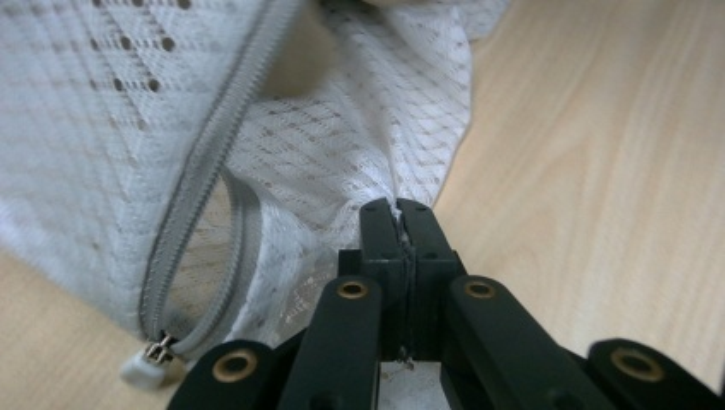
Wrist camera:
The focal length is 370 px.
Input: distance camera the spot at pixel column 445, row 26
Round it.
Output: 6 inches.
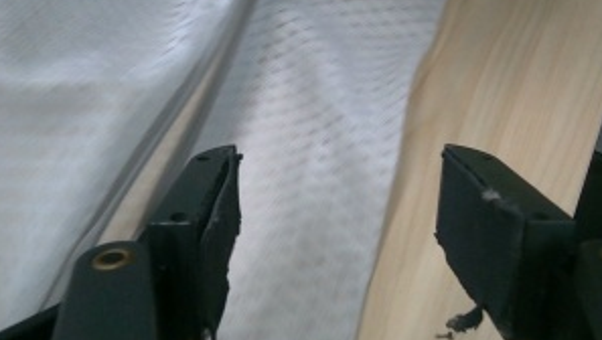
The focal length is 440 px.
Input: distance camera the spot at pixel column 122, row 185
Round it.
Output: 6 inches.
